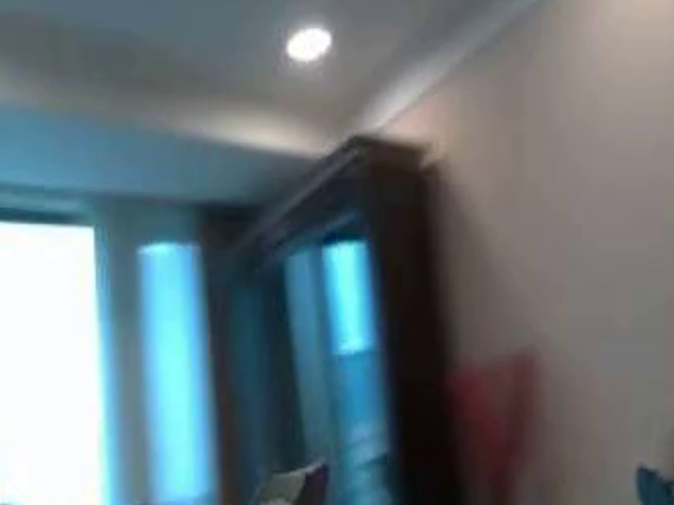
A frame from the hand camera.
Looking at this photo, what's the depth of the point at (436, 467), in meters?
2.816 m
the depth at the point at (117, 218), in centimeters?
432.4 cm
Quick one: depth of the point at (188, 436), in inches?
169.5 in
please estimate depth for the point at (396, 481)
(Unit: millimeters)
2688 mm
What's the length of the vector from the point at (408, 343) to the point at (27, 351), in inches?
90.5 in
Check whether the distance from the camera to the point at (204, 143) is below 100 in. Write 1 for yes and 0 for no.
0
